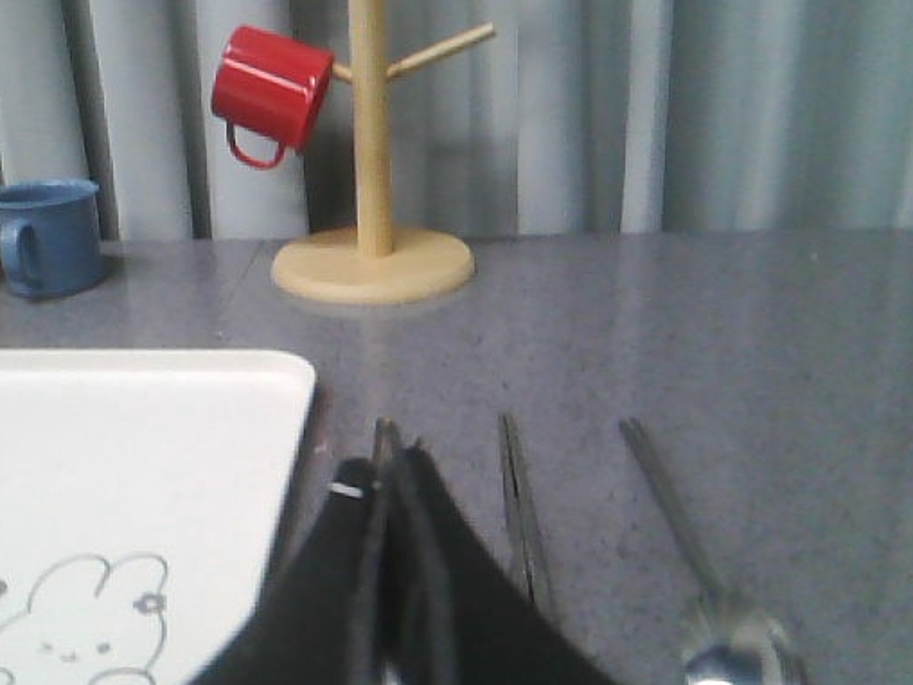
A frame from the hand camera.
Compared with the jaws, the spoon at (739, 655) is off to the right.
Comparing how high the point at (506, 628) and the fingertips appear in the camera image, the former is lower.
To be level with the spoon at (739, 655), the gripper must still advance 12.9 cm.
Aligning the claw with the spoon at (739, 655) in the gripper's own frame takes 11.4 cm to the right and 14.2 cm down.
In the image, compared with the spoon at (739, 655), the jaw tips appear higher.
